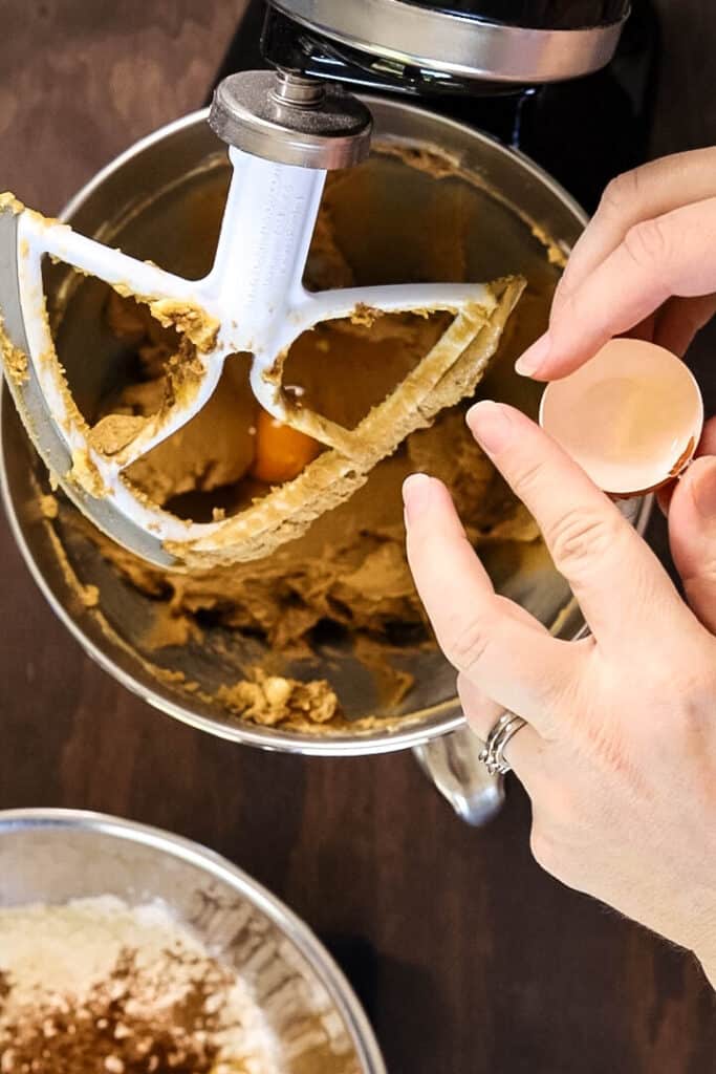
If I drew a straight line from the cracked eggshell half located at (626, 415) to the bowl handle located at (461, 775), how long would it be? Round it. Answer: 15 cm
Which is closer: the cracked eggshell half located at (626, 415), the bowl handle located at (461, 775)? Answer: the cracked eggshell half
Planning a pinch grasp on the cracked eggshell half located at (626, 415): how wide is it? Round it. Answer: 5 cm
